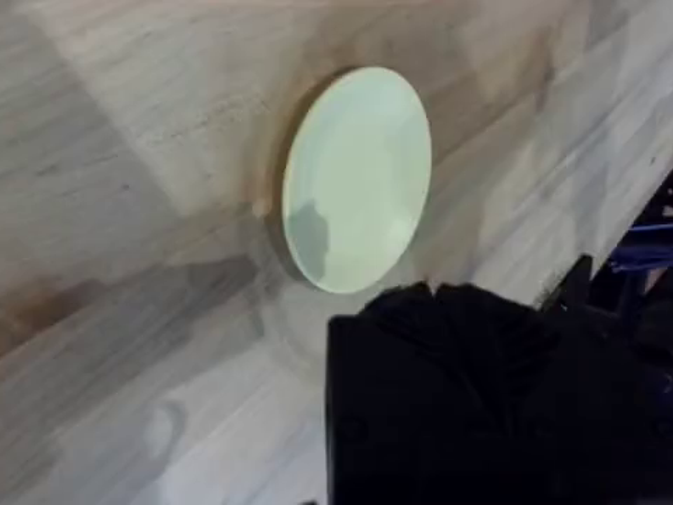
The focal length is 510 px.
Give me the range from the camera to point (117, 27).
It's 16.1 centimeters away.

whats closer to the camera point (157, 115) or point (282, 347)
Point (157, 115), it seems.

what is distance of point (337, 25) to the camera
23.1 centimeters from the camera.

Depth ordering question: point (483, 41) in front of point (264, 234) relative to the camera? Yes or no?
No

Please determine how far apart point (117, 27) and point (157, 115) are.
approx 3.0 centimeters

distance camera point (422, 177)
I'd say 30.1 centimeters.

How far is point (282, 347) away from point (264, 234)?
Roughly 6.4 centimeters.

